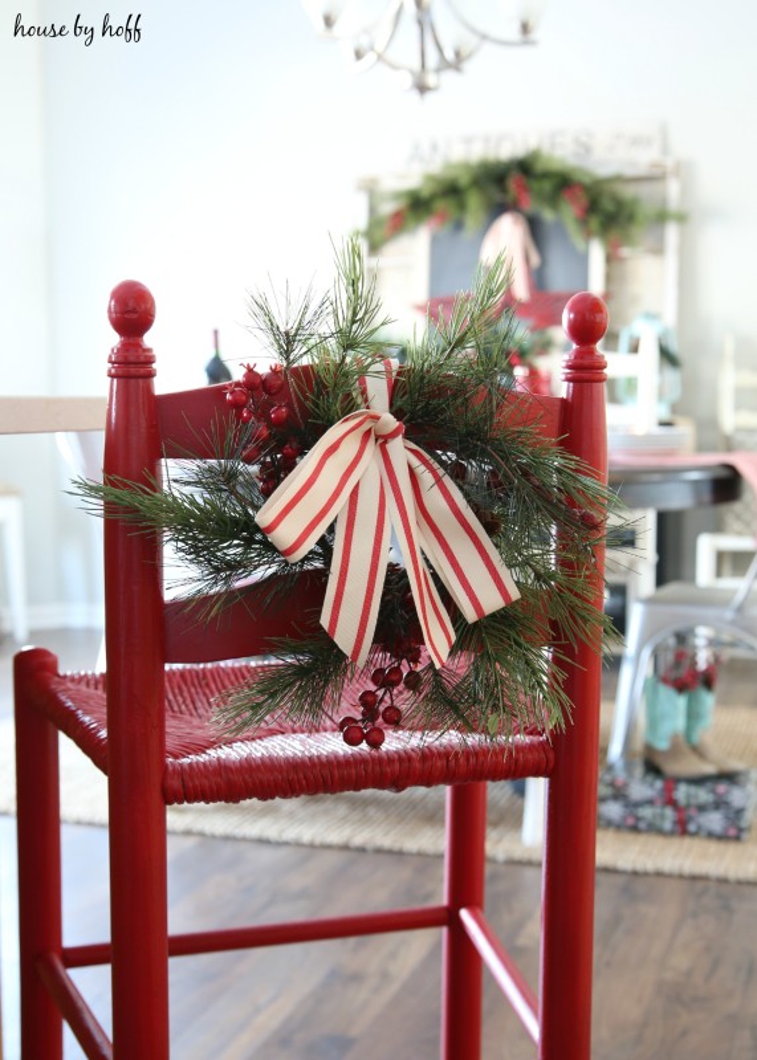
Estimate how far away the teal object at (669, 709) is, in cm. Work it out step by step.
Opposite edges: (655, 676), (654, 749)
Actual size ~ 14.0 cm
Size in pixels = sqrt((655 - 654)**2 + (749 - 676)**2) = 73 px
Focal length ~ 1300 px
Distance = focal length * actual size / size in pixels = 1300 * 14.0 / 73 = 249.3 cm
